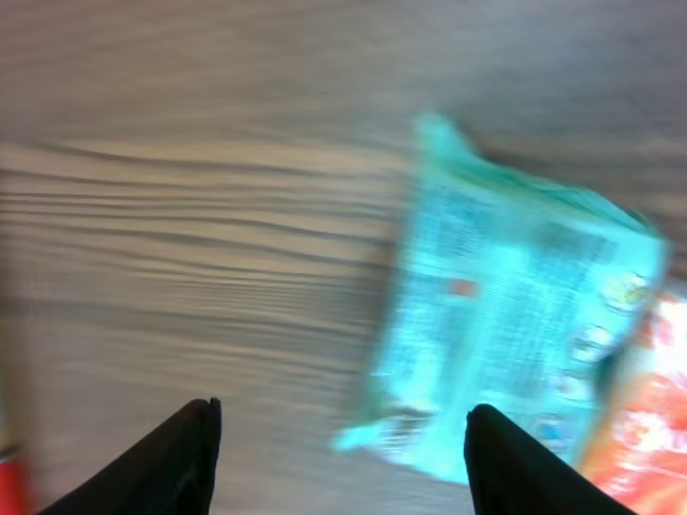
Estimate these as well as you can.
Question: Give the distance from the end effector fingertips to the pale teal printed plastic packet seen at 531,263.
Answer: My estimate: 8.3 centimeters.

